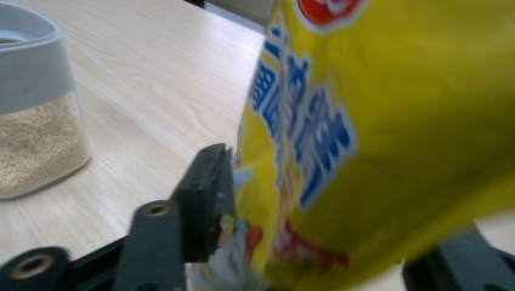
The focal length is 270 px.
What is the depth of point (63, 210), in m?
0.181
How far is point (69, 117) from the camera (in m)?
0.184
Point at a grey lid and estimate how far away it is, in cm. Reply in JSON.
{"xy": [37, 81], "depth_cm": 14.7}
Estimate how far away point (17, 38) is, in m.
0.173
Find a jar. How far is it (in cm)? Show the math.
Pixel: (44, 143)
Edge pixels: (44, 18), (44, 186)
Size in the image = 186 − 18 = 168 px
True size ≈ 11.4 cm
Depth = focal length × true size ÷ size in the image = 270 × 11.4 ÷ 168 = 18.3 cm
